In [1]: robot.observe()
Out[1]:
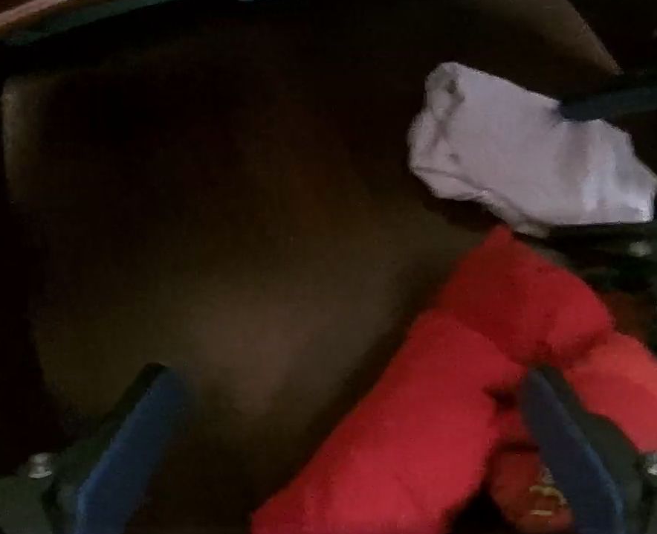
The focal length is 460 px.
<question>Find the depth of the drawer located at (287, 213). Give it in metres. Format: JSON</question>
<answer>{"value_m": 0.190}</answer>
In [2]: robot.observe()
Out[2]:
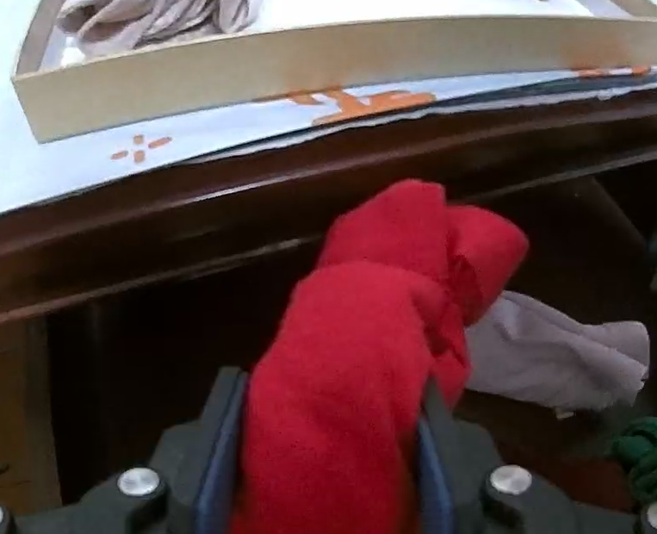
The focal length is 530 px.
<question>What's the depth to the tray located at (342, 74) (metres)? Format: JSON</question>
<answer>{"value_m": 0.186}</answer>
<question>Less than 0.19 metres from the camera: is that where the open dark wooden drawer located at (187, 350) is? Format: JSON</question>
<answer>{"value": false}</answer>
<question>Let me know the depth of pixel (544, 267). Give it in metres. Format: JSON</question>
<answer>{"value_m": 0.344}</answer>
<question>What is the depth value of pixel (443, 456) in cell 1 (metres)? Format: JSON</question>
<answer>{"value_m": 0.135}</answer>
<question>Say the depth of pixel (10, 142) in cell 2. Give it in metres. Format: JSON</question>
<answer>{"value_m": 0.171}</answer>
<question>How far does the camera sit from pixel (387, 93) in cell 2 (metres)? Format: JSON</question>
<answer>{"value_m": 0.185}</answer>
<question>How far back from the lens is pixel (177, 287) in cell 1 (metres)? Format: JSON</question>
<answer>{"value_m": 0.172}</answer>
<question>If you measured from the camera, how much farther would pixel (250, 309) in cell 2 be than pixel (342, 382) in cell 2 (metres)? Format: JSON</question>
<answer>{"value_m": 0.214}</answer>
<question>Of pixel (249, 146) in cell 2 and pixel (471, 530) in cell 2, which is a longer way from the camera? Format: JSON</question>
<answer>{"value": "pixel (249, 146) in cell 2"}</answer>
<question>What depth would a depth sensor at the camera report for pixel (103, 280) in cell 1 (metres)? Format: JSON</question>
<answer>{"value_m": 0.165}</answer>
